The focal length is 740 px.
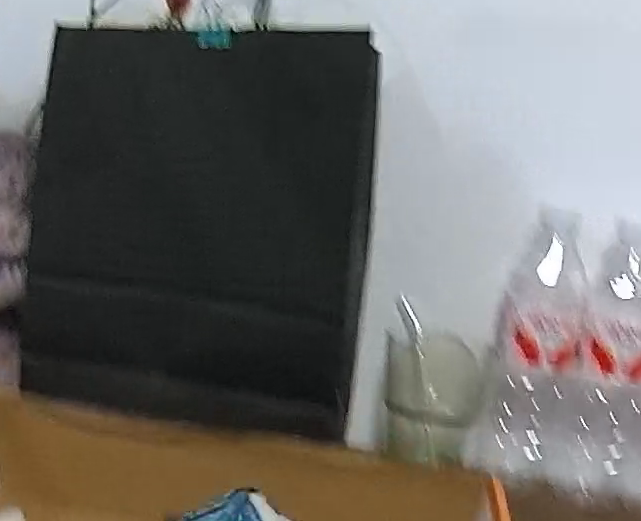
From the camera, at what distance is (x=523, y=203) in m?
0.597

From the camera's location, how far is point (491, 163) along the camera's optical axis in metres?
0.599

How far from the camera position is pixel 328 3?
608 millimetres

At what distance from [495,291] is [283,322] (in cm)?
19.4

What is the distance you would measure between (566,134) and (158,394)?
15.15 inches

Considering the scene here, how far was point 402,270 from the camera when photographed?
24.51 inches

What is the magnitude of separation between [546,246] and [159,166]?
29.6cm

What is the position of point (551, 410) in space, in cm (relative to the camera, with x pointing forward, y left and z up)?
(56.0, -18.3, -11.0)

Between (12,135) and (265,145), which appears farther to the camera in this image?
(12,135)

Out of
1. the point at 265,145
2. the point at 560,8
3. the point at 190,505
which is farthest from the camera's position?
the point at 560,8

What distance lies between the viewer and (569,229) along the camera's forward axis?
555 millimetres

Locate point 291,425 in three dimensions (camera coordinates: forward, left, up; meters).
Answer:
(0.526, 0.020, -0.118)

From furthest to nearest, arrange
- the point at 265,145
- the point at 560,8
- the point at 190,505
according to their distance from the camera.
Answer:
the point at 560,8 > the point at 265,145 > the point at 190,505

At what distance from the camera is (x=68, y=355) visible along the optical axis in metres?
0.556

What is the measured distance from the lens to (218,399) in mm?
537

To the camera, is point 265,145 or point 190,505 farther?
point 265,145

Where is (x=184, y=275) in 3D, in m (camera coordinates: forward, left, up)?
(0.537, 0.098, -0.010)

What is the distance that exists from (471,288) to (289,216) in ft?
0.600

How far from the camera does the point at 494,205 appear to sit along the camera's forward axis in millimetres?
601

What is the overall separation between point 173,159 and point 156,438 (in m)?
0.208

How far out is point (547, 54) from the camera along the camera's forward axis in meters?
0.578

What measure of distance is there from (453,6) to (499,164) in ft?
0.444
